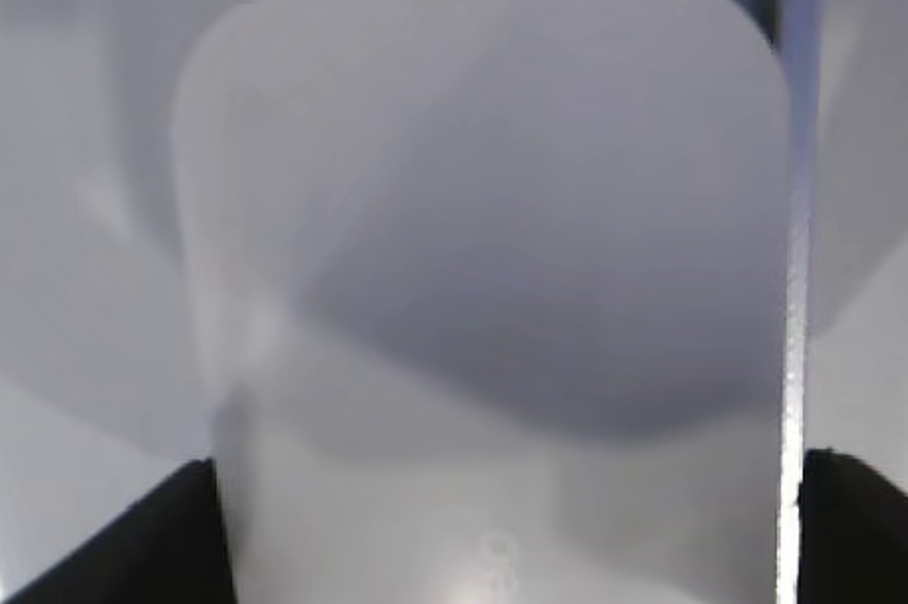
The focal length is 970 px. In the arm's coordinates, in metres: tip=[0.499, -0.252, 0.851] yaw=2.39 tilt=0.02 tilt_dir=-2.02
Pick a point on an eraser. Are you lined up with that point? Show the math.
Eraser: pixel (489, 330)
Where the gripper would land: (513, 517)
Offset right in the picture ≈ -0.003 m
Offset up in the picture ≈ 0.029 m
Picture right, in the arm's axes = (cos(yaw), sin(yaw)) = (cos(2.39), sin(2.39)) = (-0.731, 0.683)
Picture up, in the arm's axes = (-sin(yaw), cos(yaw)) = (-0.683, -0.731)
Move = offset right · picture right + offset up · picture up = -0.003 · (-0.731, 0.683) + 0.029 · (-0.683, -0.731) = (-0.018, -0.023) m
Goal = tip + move = (0.499, -0.252) + (-0.018, -0.023) = (0.481, -0.275) m
Length of the move = √((-0.018)² + (-0.023)²) = 0.029 m
Lined up (within 0.02 m)? 0.029 ≥ 0.02, so no
